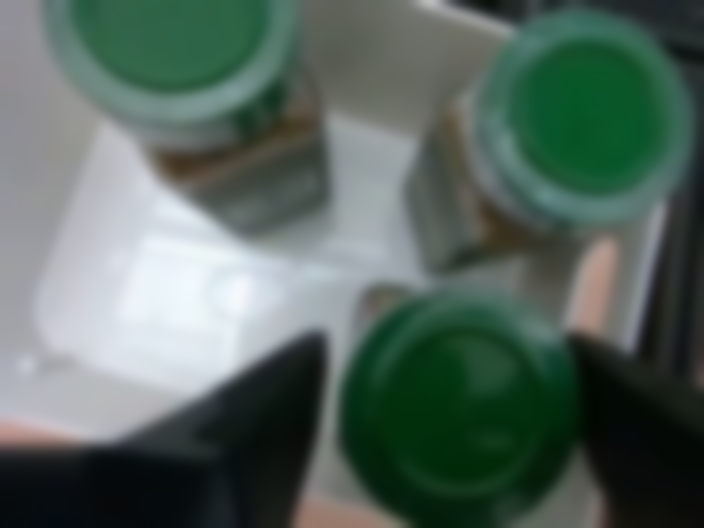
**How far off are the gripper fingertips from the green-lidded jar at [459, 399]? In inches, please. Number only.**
1.1

